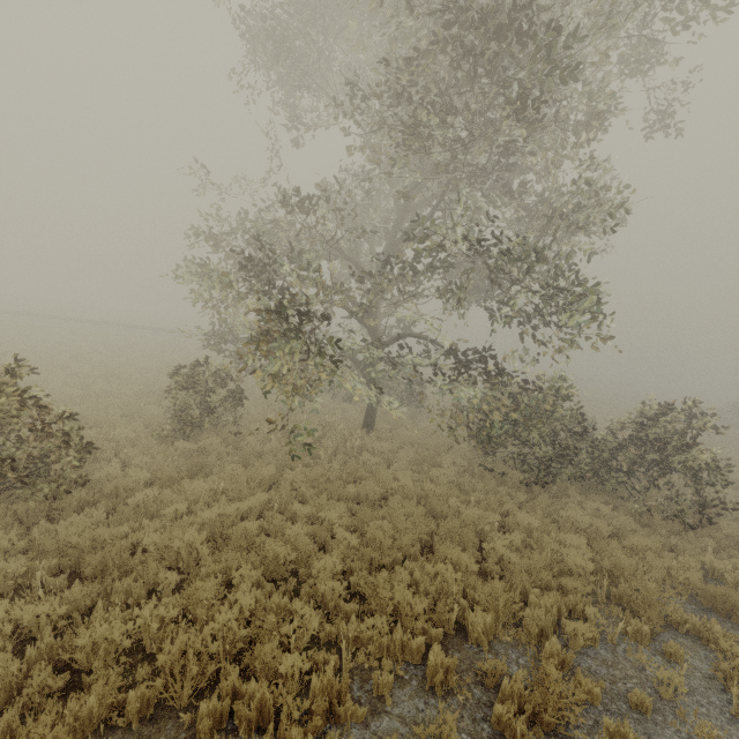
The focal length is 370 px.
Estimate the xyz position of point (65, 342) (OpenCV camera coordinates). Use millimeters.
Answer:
(-18424, -1643, 22375)

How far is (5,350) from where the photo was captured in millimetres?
17062

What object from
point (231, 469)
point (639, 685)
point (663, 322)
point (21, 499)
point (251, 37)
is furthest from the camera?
point (663, 322)

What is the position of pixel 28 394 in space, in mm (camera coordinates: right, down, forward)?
(-6349, 462, 6875)

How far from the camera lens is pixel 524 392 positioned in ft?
35.8

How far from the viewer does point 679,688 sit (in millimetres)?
5094

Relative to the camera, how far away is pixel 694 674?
568 centimetres

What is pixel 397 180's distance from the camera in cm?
1612

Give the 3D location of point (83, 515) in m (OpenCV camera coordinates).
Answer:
(-5.54, 2.83, 7.17)

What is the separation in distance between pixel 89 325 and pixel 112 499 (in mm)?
29486

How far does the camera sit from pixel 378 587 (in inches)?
250

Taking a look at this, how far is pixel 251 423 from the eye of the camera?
14.0 meters

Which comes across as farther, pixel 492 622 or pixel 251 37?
pixel 251 37

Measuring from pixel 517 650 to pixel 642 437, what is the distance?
8.44 meters

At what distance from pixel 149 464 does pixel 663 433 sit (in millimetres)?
14086

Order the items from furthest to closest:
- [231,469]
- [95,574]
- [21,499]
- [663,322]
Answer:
[663,322], [231,469], [21,499], [95,574]

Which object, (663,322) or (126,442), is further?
(663,322)

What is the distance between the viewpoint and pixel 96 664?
4320 mm

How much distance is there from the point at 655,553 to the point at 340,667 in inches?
318

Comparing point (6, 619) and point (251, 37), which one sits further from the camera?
point (251, 37)

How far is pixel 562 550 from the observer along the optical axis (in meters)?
8.09
